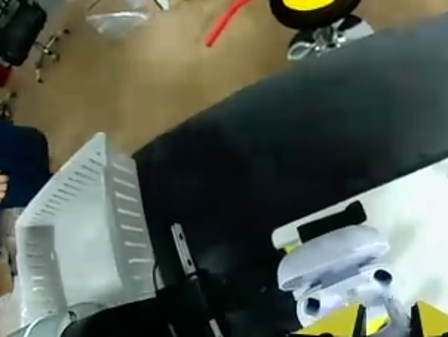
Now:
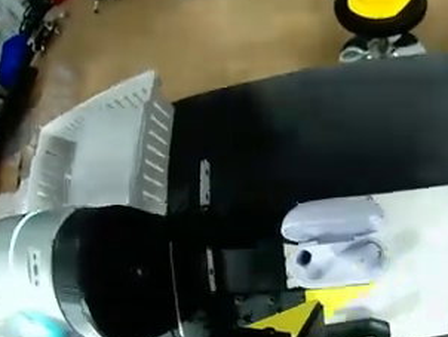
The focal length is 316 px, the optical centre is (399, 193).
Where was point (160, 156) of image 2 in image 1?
[136, 216]
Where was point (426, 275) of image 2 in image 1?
[434, 261]
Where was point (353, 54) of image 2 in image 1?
[301, 49]
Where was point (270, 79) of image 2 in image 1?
[223, 102]
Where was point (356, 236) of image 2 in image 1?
[360, 268]
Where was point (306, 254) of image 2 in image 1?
[313, 301]
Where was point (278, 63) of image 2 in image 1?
[229, 78]
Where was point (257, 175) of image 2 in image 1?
[236, 206]
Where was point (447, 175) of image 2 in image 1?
[429, 154]
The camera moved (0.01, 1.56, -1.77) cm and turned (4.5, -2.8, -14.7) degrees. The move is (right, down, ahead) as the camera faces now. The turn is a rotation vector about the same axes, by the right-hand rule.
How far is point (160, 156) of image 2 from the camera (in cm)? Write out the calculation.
Match in image 1: (136, 216)
Lens distortion: too large to triangulate
Estimated depth ~ 32.5 cm
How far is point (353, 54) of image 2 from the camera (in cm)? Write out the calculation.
Match in image 1: (301, 49)
Lens distortion: too large to triangulate
Estimated depth ~ 122.7 cm
